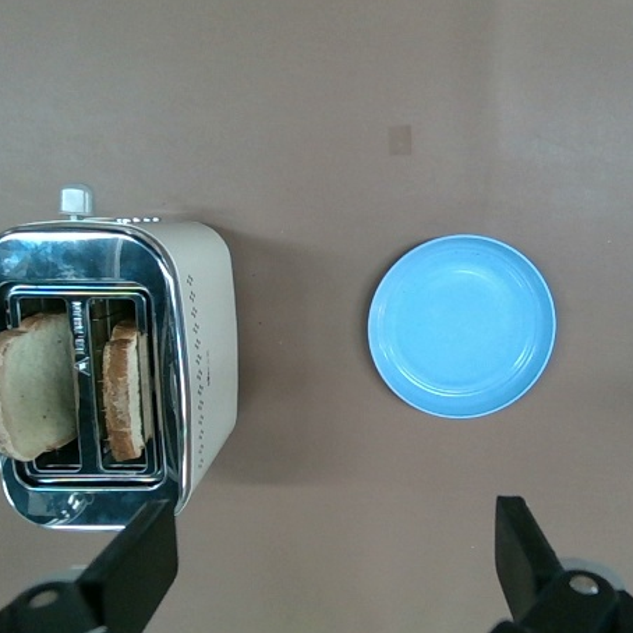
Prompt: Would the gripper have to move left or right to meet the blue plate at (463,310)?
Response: Going by the photo, right.

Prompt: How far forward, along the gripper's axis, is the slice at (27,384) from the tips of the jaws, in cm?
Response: I'd say 22.4 cm.

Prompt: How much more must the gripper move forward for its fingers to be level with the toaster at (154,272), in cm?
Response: That'd be 24.0 cm.

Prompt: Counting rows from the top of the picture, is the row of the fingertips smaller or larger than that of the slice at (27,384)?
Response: The row number is larger for the fingertips.

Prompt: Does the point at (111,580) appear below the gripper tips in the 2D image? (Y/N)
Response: Y.

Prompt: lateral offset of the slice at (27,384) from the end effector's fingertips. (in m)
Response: Just about 0.242 m left.

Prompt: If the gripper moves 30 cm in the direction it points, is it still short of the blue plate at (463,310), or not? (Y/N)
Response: Y

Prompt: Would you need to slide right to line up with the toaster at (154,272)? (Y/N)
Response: N

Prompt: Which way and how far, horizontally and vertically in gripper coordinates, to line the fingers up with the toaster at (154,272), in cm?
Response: You'd move 15.2 cm left and 6.6 cm up.

